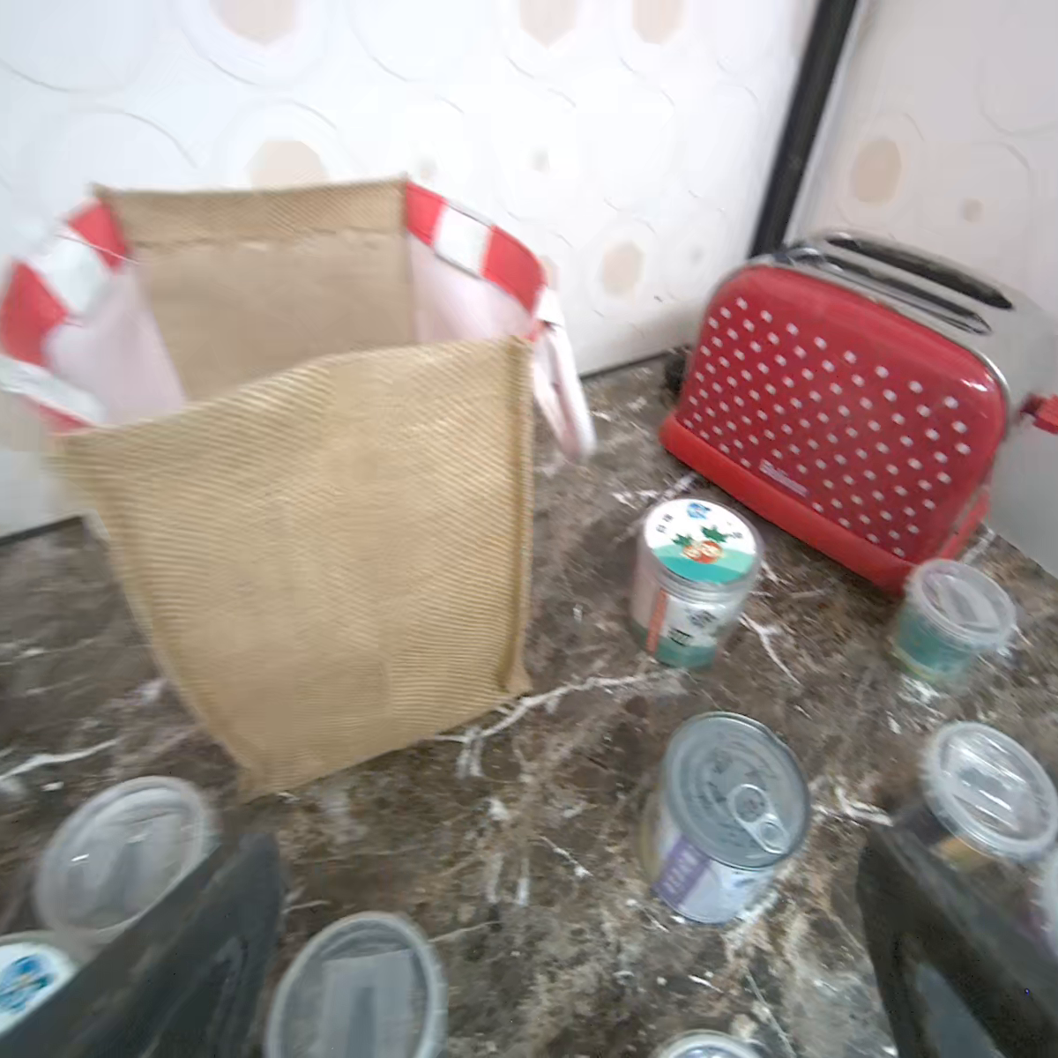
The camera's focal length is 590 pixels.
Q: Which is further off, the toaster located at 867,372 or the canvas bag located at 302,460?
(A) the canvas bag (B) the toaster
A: B
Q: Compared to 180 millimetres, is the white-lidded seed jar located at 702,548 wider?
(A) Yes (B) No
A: B
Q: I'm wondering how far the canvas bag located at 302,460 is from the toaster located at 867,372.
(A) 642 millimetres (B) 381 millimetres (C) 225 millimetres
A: B
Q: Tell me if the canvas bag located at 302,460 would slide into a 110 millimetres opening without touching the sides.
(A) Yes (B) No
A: B
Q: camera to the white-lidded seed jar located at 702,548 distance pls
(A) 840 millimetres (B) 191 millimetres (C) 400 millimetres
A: C
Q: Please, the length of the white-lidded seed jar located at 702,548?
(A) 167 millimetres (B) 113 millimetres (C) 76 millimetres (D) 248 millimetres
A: B
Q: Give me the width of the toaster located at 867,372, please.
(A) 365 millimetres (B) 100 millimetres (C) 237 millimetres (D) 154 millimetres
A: C
